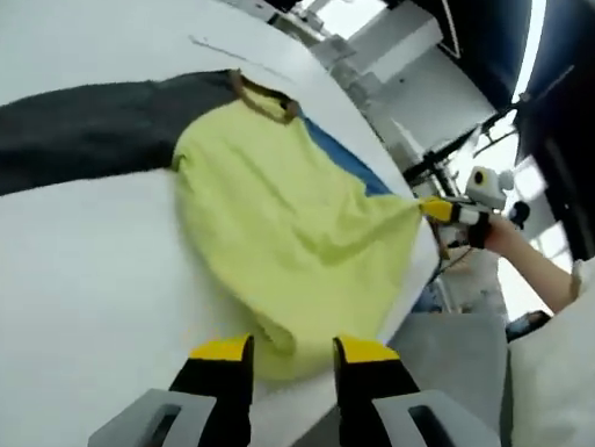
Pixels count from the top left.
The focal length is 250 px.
Which is nearer in depth, the point at column 107, row 249 or the point at column 138, row 175?
a) the point at column 107, row 249 b) the point at column 138, row 175

a)

am i right that the point at column 391, row 259 is further from camera than the point at column 164, row 199
a) Yes b) No

a)

Distance of the point at column 429, row 47 from the lens?
a) 149 cm b) 102 cm c) 315 cm d) 217 cm

c)

Along the camera's viewing axis, how much farther is the point at column 360, row 235 than the point at column 223, row 230?
a) 17 cm b) 11 cm

b)

dist the point at column 429, row 47 to the point at column 164, row 199?
a) 255 cm b) 507 cm

b)

how far is the point at column 138, row 175 from the point at column 107, row 249 in real life
a) 12 cm b) 7 cm c) 4 cm d) 2 cm

b)

